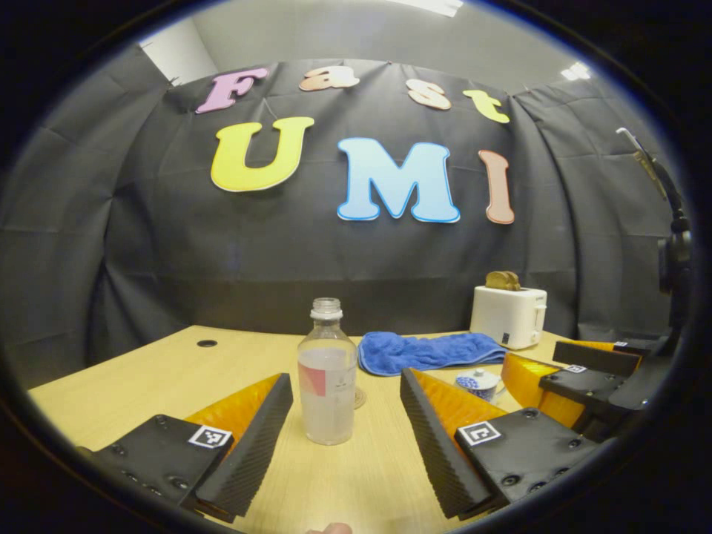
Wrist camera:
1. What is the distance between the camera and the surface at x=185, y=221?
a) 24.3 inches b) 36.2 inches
a
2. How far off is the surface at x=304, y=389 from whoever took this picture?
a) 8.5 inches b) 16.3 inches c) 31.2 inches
a
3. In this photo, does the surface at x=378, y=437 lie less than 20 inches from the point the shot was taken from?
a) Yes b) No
a
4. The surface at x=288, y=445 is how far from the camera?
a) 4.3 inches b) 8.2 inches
b
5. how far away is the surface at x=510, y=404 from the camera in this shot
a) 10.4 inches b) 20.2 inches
a
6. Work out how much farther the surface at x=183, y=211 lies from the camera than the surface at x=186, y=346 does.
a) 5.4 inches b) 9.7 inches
a
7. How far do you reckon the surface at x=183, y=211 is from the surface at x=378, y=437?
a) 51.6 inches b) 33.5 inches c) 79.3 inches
b
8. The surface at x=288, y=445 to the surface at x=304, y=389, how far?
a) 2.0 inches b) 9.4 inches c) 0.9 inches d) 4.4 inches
d
